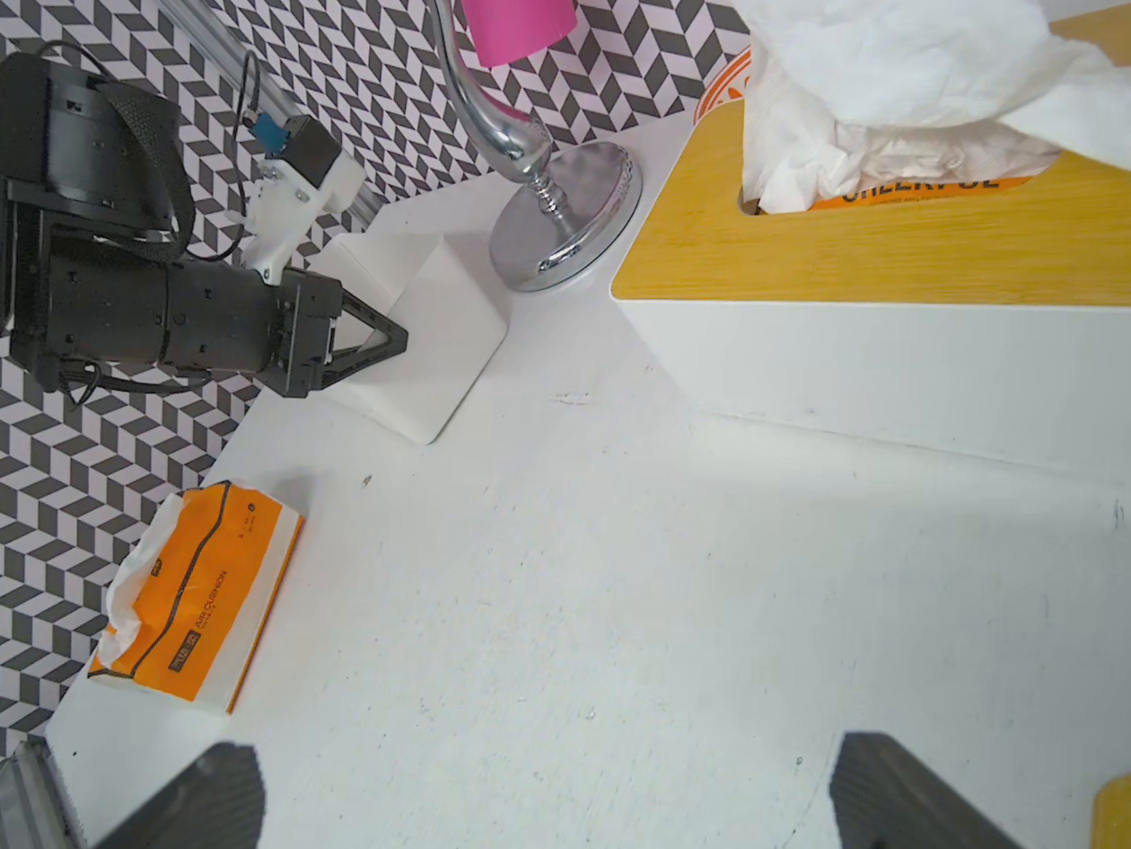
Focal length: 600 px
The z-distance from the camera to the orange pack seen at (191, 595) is 17.4 inches.
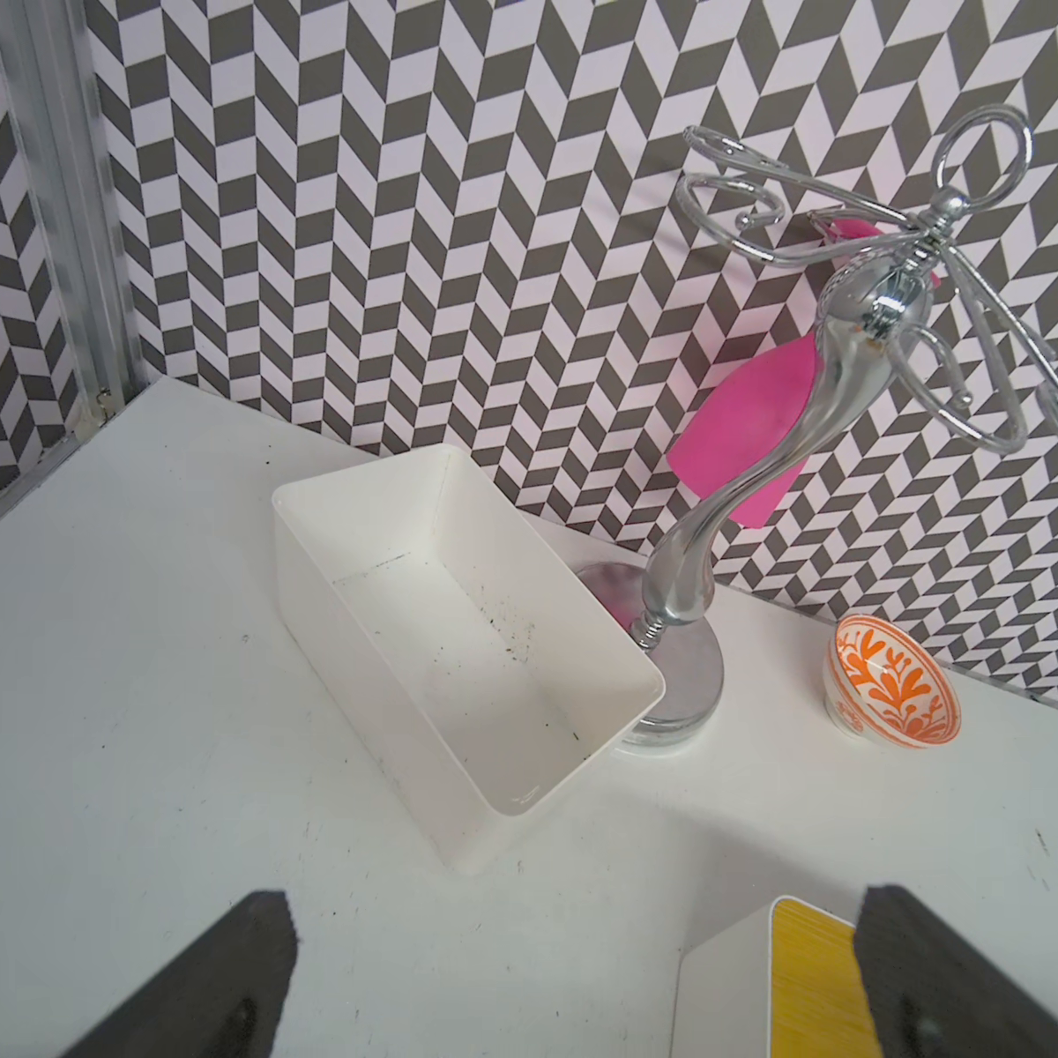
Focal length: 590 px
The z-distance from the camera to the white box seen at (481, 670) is 16.6 inches.
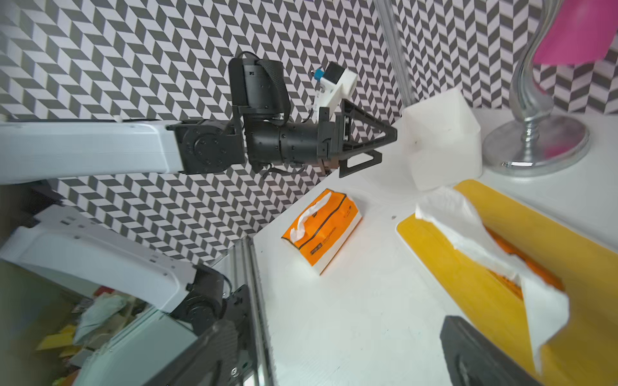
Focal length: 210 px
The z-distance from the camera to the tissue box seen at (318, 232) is 16.8 inches.
